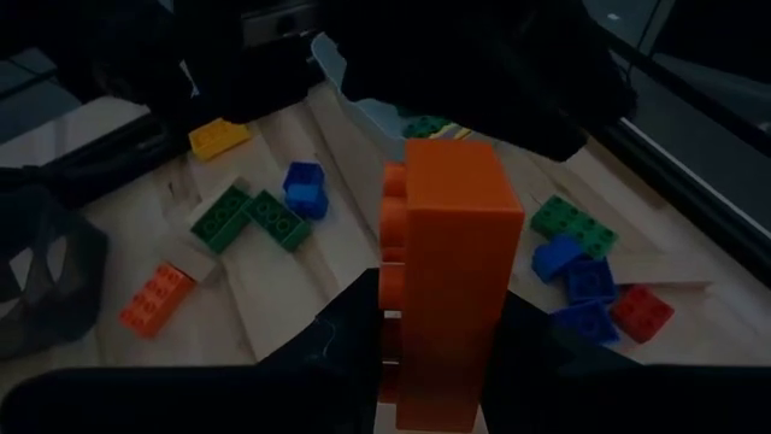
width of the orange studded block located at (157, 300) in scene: 3.6 cm
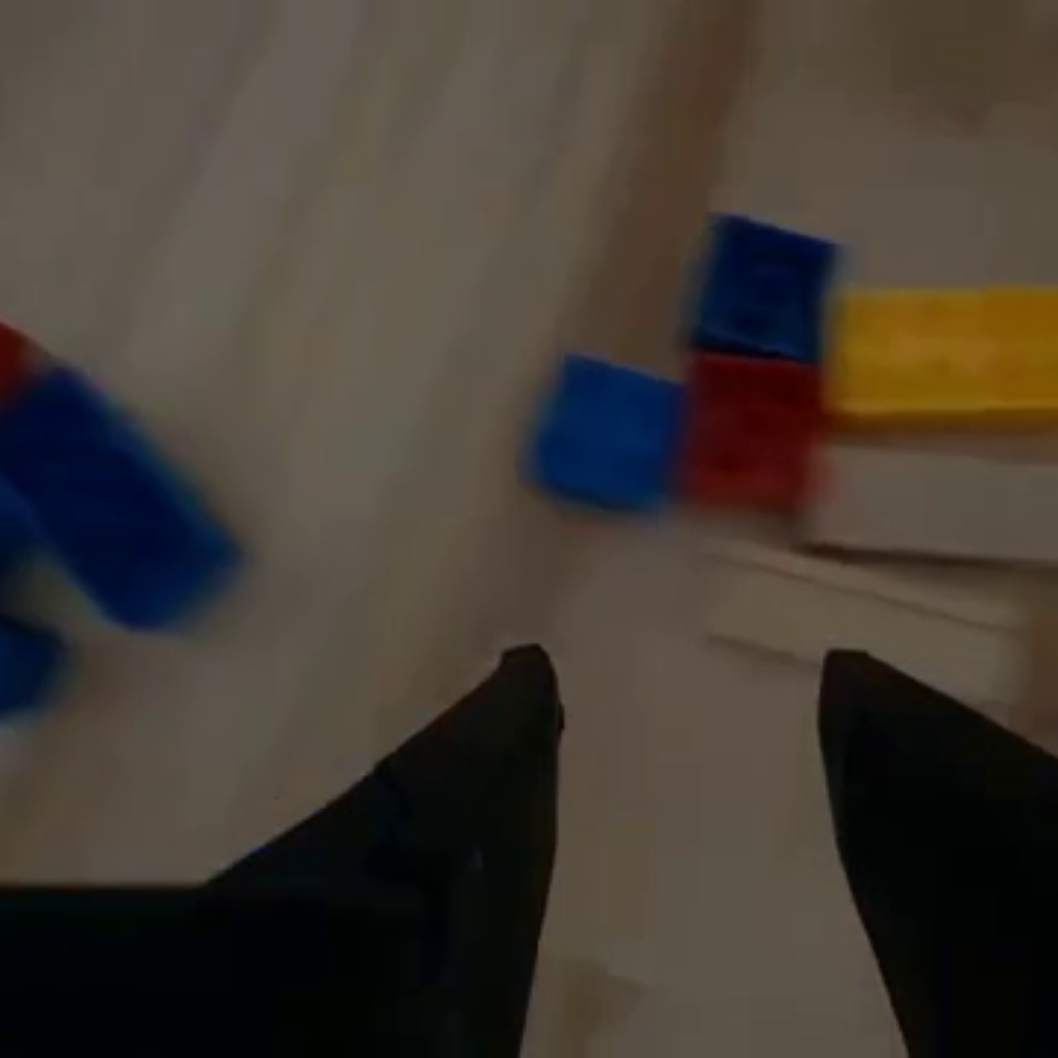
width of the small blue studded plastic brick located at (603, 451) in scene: 3.3 cm
